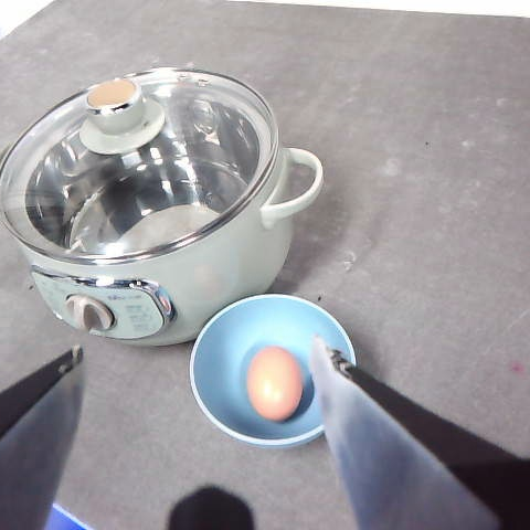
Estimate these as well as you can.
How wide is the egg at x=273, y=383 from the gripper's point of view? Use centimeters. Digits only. 4
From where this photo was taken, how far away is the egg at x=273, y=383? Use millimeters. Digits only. 368
